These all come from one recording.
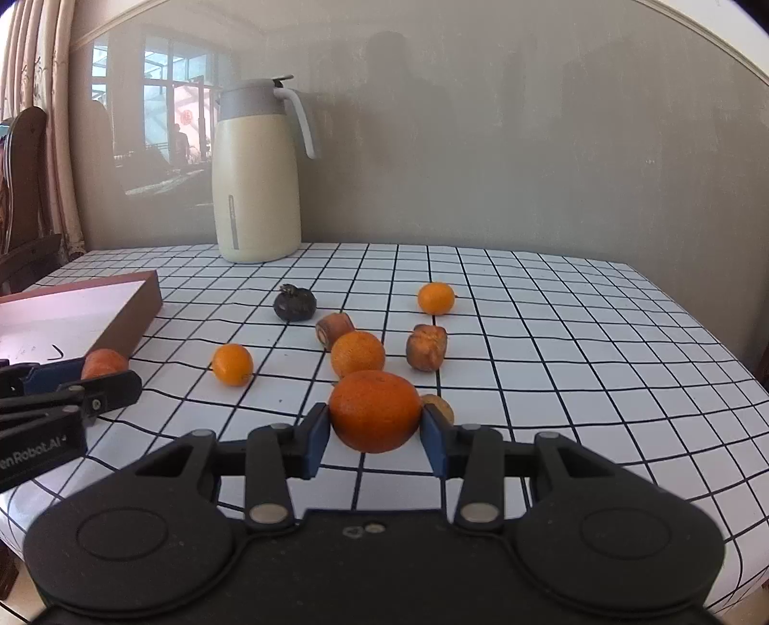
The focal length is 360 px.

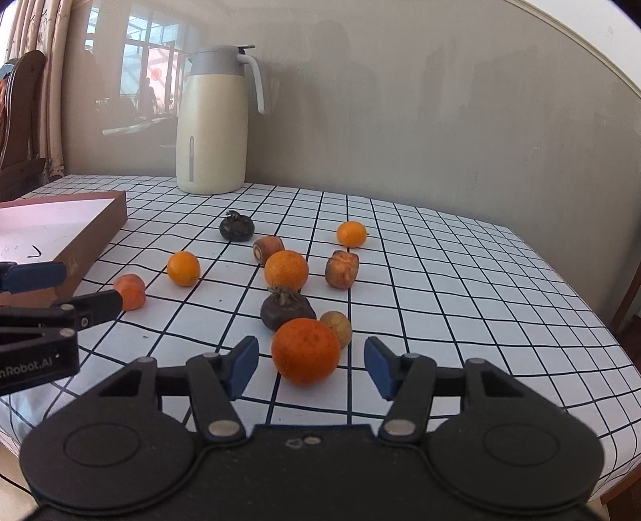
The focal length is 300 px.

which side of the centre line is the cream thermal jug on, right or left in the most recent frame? left
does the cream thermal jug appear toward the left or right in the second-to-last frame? left
